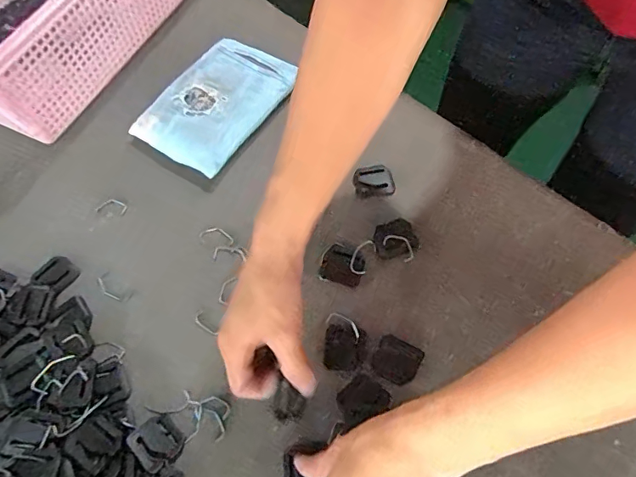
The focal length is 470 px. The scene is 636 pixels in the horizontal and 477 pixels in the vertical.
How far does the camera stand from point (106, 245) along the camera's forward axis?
0.479 m

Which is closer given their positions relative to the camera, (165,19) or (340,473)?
(340,473)

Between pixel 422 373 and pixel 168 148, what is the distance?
13.07 inches

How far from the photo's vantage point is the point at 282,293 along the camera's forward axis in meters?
0.323

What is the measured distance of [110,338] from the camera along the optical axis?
43.0cm

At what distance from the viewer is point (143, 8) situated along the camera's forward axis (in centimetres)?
57.3

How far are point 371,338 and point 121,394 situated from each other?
0.215m

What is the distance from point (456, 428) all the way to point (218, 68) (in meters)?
0.442

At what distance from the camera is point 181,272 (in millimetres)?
458

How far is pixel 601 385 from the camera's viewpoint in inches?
8.32

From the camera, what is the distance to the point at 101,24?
52.2 centimetres

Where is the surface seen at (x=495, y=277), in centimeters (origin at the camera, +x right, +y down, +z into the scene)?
(16.2, 3.6, 41.9)

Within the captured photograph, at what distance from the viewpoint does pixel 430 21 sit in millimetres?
309

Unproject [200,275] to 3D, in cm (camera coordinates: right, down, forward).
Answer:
(-10.9, 3.5, 45.2)

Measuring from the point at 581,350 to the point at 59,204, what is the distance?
0.492 meters

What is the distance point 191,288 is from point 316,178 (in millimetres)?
196

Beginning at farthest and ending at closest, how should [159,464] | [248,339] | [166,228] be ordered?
[166,228]
[159,464]
[248,339]

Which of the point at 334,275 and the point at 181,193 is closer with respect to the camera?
the point at 334,275

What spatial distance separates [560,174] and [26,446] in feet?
2.026

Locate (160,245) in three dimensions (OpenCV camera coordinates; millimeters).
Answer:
(-152, 7, 470)

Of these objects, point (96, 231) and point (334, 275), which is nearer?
point (334, 275)

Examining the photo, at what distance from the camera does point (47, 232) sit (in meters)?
0.486

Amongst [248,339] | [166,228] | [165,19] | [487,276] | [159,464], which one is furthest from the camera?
[165,19]
